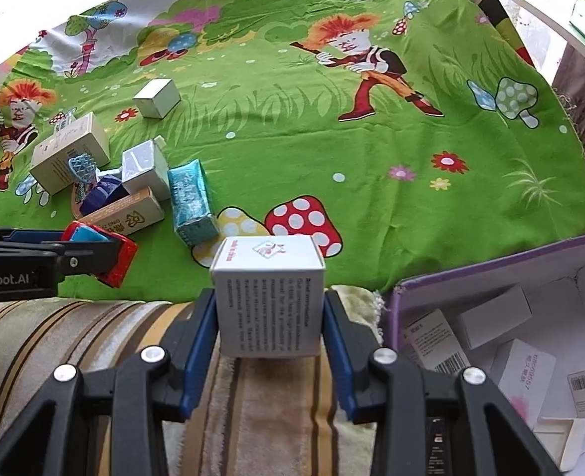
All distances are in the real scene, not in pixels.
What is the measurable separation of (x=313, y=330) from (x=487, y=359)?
22.2 cm

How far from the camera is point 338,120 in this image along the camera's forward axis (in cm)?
29.2

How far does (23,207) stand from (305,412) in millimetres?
412

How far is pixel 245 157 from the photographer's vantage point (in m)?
0.281

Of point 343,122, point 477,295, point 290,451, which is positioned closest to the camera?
point 290,451

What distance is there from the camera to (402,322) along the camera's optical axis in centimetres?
24.9

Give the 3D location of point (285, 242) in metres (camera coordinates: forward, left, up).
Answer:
(0.128, 0.003, -0.002)

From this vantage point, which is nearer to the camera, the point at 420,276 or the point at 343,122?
the point at 420,276

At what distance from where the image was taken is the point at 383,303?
0.198 metres

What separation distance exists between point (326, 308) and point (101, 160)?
323 millimetres

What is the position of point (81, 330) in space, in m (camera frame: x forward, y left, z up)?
(0.142, 0.121, -0.057)

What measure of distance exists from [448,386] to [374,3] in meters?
0.533

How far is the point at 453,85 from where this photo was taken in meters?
0.272

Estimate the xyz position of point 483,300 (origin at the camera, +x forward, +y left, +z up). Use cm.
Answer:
(24.7, -18.2, -6.2)

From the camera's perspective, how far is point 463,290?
0.234m

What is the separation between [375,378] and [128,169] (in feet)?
0.822

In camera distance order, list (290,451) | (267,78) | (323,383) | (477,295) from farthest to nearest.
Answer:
(267,78) → (477,295) → (323,383) → (290,451)

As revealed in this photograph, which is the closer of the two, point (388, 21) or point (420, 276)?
point (420, 276)

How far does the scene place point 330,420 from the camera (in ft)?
0.391

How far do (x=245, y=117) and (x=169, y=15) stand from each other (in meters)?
0.380

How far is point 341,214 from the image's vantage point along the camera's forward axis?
0.236 m

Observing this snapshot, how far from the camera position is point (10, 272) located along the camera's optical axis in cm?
7.9
